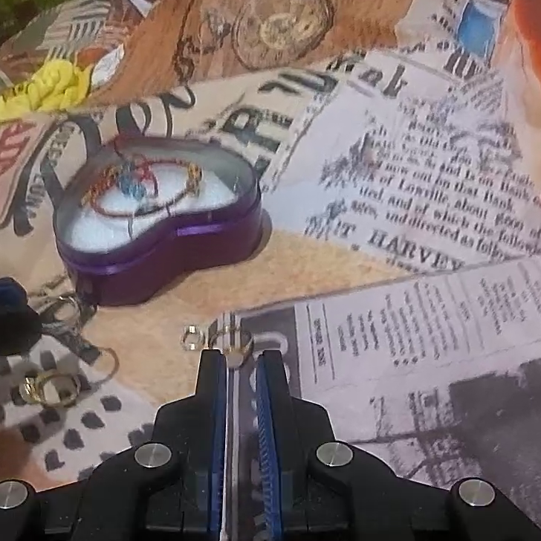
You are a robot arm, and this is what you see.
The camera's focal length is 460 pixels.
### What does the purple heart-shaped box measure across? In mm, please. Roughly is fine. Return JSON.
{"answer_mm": 100}

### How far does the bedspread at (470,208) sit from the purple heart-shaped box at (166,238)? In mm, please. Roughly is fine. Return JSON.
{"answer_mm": 154}

